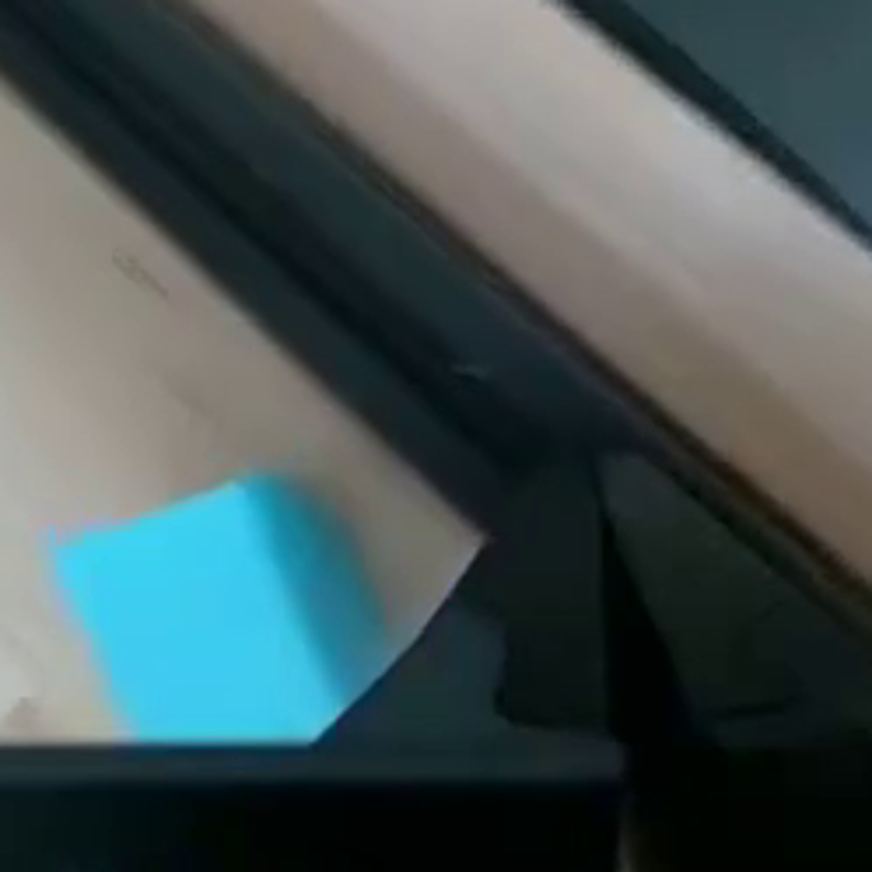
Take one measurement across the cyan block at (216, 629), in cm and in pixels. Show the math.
Physical span ≈ 3.2 cm
Endpoints: (105, 668), (367, 579)
Span in pixels = √((367 − 105)² + (668 − 579)²) = 277 px
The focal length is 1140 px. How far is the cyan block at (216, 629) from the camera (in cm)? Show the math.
Depth = focal length × physical span / span in pixels = 1140 × 3.2 / 277 = 13.2 cm
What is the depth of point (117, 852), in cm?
3.6
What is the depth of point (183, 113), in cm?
13.1
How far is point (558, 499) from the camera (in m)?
0.095
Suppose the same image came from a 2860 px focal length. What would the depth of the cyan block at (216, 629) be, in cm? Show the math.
Depth = focal length × physical span / span in pixels = 2860 × 3.2 / 277 = 33.0 cm
